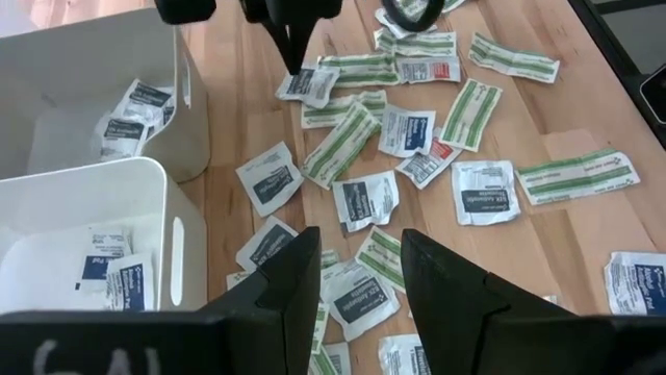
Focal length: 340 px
With the camera held level facing north, which way from centre lies the white bin at (121, 192), east or west? -> West.
Suppose a hand presses on the camera-view left side of the green strip at (586, 181) and shoves it sideways; will the green strip at (586, 181) go toward the gripper or away from the gripper? -> Away from the gripper.
